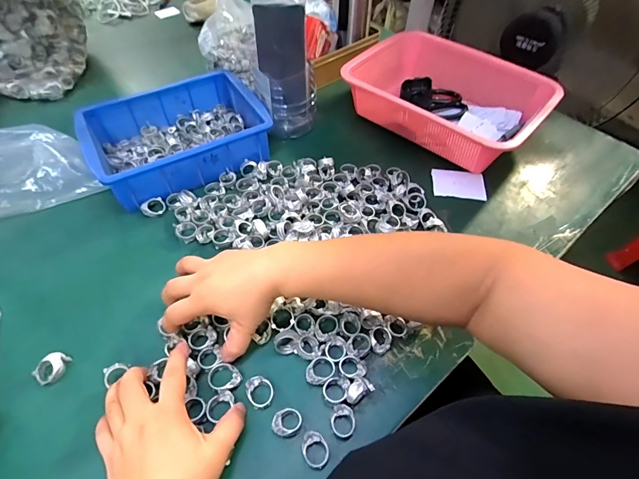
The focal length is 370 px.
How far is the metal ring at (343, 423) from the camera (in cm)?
35.0
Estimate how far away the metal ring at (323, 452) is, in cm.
33.4
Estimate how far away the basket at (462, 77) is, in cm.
60.2
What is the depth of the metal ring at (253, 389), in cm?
36.3
